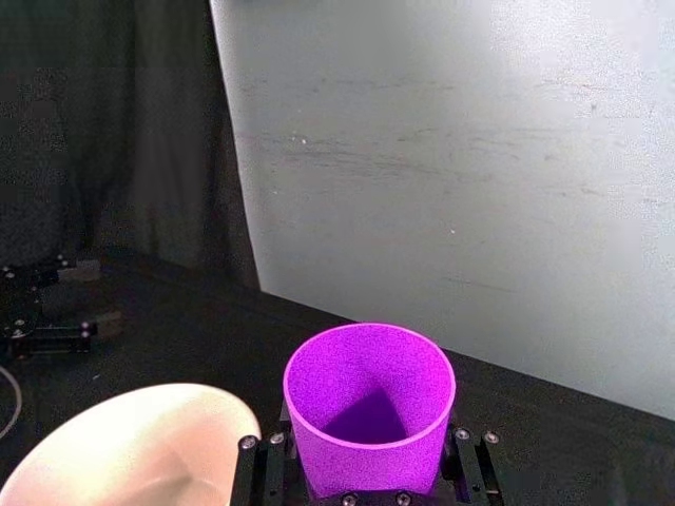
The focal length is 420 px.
**Question:** Range to the point at <640, 284>?
**Answer:** ~59.5cm

**Question:** Could you work out the distance between the point at <68, 171> and the point at <523, 339>?
**Answer:** ~89.2cm

**Question:** Please report the distance between the lens and the point at <122, 429>.
**Answer:** ~28.0cm

